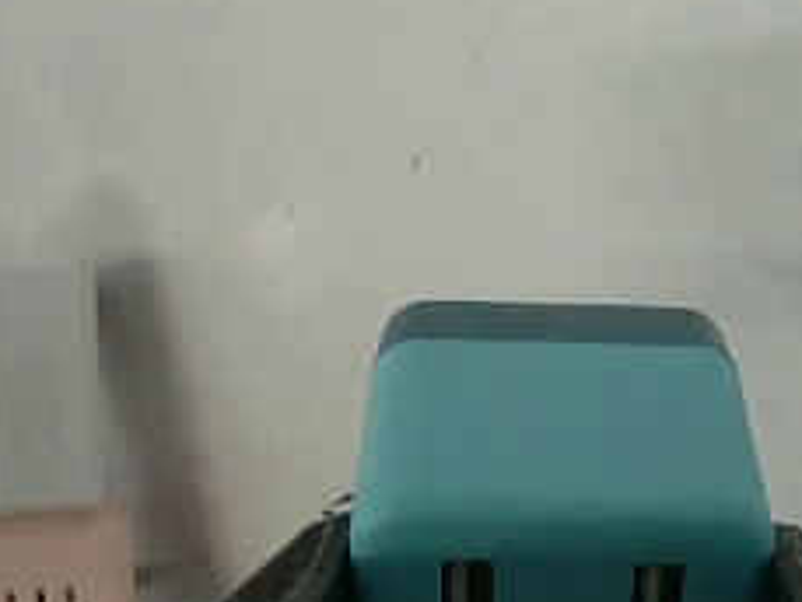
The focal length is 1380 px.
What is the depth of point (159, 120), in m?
0.313
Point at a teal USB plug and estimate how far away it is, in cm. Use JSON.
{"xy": [558, 502], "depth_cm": 12.6}
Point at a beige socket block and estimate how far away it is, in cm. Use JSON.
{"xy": [12, 600], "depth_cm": 31.1}
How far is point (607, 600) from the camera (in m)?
0.128
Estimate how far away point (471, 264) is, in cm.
25.3
